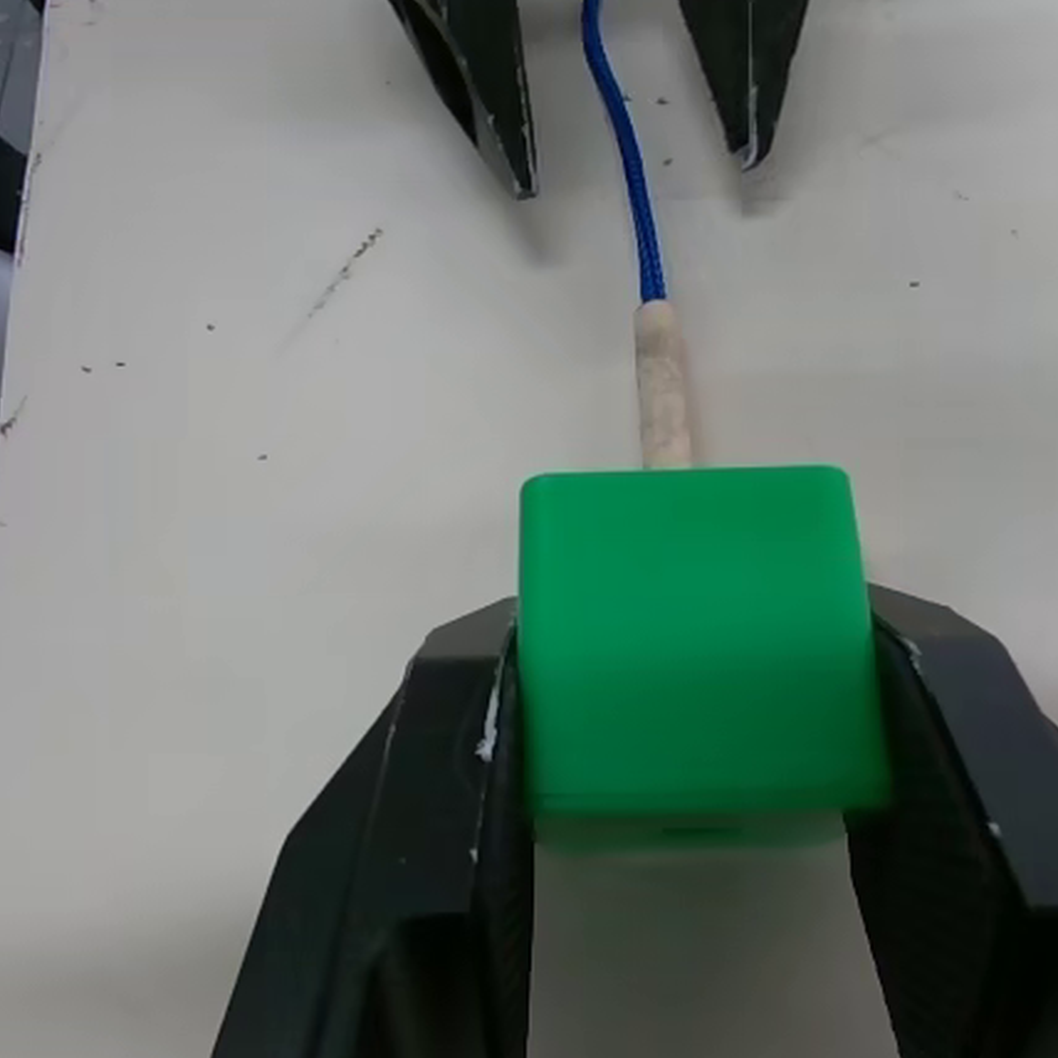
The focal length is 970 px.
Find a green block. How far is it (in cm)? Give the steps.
Pixel: (695, 643)
Edge pixels: (519, 661), (871, 635)
Size in the image = √((871 − 519)² + (661 − 635)²) = 353 px
Actual size ≈ 2.8 cm
Depth = focal length × actual size ÷ size in the image = 970 × 2.8 ÷ 353 = 7.7 cm
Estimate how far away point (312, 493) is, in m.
0.112
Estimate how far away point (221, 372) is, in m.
0.120
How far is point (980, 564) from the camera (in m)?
0.104
